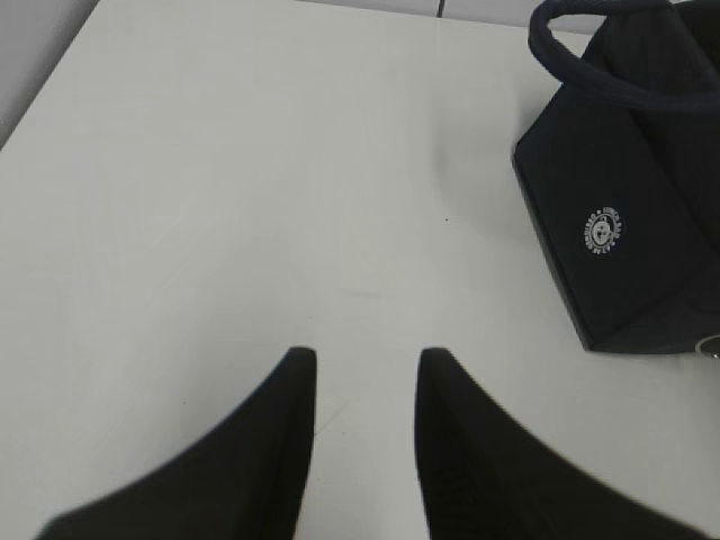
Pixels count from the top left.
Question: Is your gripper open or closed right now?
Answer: My gripper is open, with a gap between its two fingers.

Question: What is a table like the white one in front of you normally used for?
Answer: Putting things on or working at

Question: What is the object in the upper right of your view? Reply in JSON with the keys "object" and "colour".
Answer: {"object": "fabric bag or bin with a handle", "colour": "dark navy or black"}

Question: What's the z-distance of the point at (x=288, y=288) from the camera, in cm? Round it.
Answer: 41 centimetres.

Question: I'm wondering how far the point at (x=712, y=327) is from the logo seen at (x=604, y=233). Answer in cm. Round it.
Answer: 9 centimetres.

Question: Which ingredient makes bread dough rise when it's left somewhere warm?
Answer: Yeast

